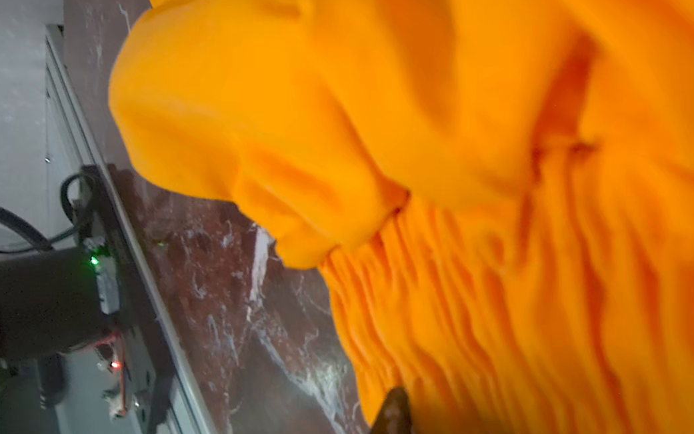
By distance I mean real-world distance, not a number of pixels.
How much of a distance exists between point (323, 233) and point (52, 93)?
56.0 cm

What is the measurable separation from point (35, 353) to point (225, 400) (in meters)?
0.16

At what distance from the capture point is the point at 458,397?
0.293 feet

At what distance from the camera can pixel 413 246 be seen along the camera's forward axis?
9.1 cm

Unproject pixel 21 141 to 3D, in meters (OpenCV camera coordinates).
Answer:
(-0.372, -0.091, 0.614)

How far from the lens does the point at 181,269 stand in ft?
0.90

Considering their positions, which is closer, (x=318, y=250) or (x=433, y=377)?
(x=433, y=377)

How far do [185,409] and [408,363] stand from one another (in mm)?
236

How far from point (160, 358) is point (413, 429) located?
24.2 centimetres

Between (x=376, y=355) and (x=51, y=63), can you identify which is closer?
(x=376, y=355)

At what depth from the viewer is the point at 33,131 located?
61.1cm

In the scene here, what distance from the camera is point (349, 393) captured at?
0.15m

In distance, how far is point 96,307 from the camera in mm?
351

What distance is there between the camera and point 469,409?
0.288 ft

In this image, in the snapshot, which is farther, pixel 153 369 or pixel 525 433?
pixel 153 369

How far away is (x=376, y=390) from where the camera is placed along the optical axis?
0.11 meters

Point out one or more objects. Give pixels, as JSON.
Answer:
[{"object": "gathered waistband", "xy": [507, 303]}]

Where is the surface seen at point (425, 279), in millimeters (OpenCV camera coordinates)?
(16, 11, 89)
